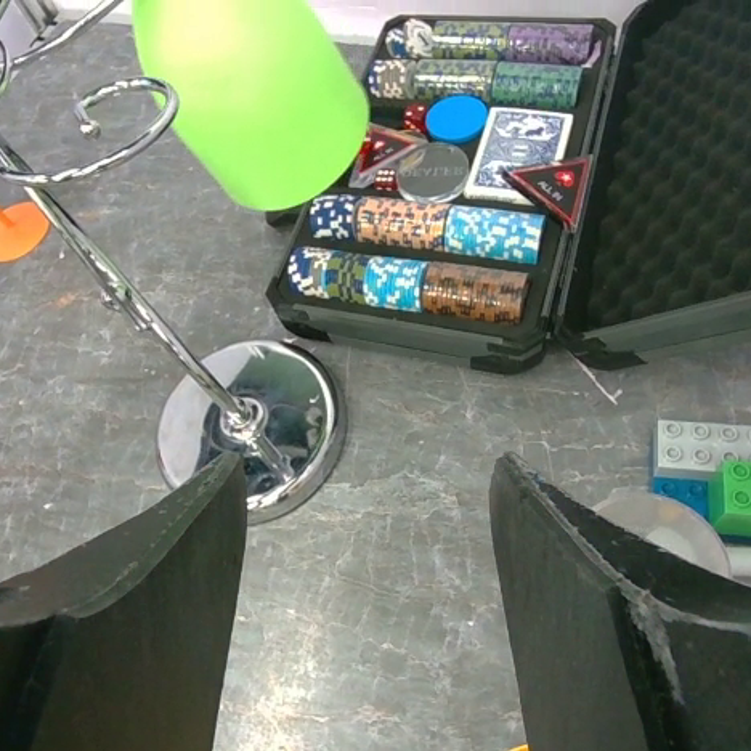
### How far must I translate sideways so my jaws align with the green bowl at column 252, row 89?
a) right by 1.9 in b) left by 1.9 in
b

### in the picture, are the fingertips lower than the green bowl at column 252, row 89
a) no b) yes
b

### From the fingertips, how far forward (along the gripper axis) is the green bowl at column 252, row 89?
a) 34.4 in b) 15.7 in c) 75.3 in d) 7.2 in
d

